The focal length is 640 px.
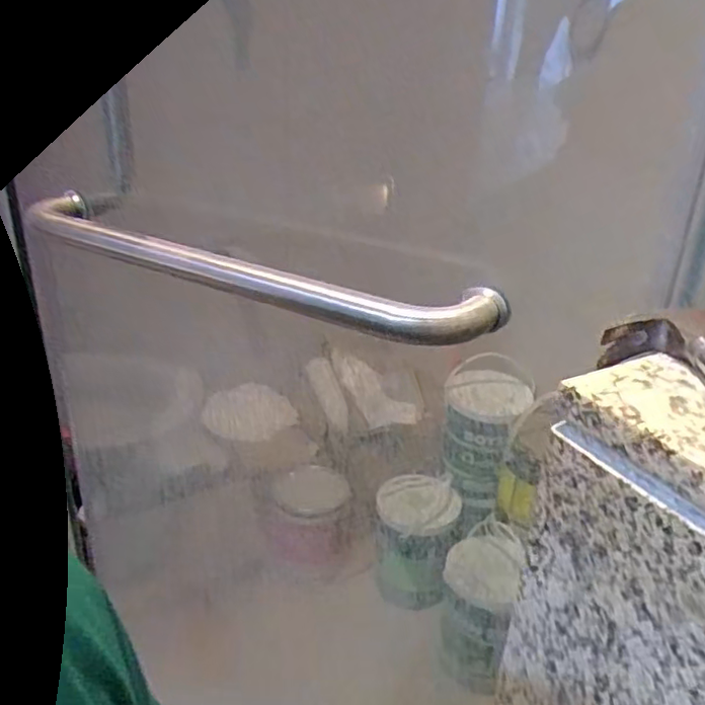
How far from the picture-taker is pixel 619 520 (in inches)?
11.57

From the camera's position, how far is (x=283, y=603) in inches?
52.04

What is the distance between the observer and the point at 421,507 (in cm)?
133.8

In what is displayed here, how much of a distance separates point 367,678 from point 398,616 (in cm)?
12.6

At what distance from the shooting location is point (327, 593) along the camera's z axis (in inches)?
51.81

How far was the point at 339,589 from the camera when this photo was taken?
1313 mm

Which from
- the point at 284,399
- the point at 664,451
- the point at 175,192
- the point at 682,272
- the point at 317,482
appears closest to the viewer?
the point at 664,451

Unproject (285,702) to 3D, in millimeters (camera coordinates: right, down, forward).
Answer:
(-128, 665, 1221)

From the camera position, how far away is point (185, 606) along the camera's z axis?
132.5cm

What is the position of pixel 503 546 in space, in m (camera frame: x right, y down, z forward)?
(0.277, 0.354, 1.174)

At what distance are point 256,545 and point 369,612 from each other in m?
0.272

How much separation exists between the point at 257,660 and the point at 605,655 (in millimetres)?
1102

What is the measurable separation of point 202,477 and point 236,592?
0.248m

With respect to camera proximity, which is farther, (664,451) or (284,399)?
(284,399)

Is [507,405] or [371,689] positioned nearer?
[371,689]

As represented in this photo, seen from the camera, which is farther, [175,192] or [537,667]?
[175,192]

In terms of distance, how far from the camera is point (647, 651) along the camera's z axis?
29.4 centimetres

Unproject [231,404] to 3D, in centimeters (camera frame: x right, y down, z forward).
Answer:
(-31.4, 13.6, 167.0)

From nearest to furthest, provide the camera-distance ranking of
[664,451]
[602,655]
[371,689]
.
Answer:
[664,451]
[602,655]
[371,689]

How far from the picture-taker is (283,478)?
1.372m

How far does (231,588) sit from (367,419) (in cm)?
46.8

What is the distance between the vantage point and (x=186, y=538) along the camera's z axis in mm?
1370

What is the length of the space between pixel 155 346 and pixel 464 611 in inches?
32.53
